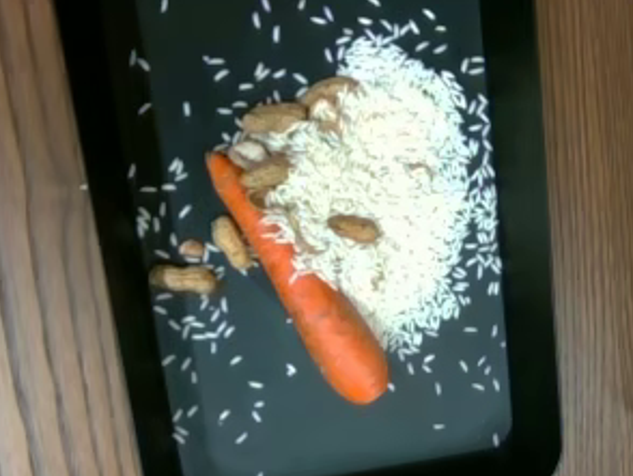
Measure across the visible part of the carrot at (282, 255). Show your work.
Real span ≈ 12.8 cm
Edges: (214, 153), (377, 397)
Span in pixels = √((377 - 214)² + (397 - 153)²) = 293 px
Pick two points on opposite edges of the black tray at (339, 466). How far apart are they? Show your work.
Real span ≈ 20.5 cm
Edges: (101, 247), (546, 213)
Span in pixels = √((546 - 101)² + (247 - 213)²) = 446 px
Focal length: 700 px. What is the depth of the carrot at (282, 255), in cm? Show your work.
Distance from the camera = focal length · real span / span in pixels = 700 · 12.8 / 293 = 30.6 cm
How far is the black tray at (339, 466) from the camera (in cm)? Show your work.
Distance from the camera = focal length · real span / span in pixels = 700 · 20.5 / 446 = 32.2 cm
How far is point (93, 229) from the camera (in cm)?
30.4
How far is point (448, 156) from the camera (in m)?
0.323
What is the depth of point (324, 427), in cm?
34.0
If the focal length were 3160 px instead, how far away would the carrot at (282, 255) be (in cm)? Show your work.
Distance from the camera = focal length · real span / span in pixels = 3160 · 12.8 / 293 = 138.0 cm
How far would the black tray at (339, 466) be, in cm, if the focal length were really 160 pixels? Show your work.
Distance from the camera = focal length · real span / span in pixels = 160 · 20.5 / 446 = 7.4 cm
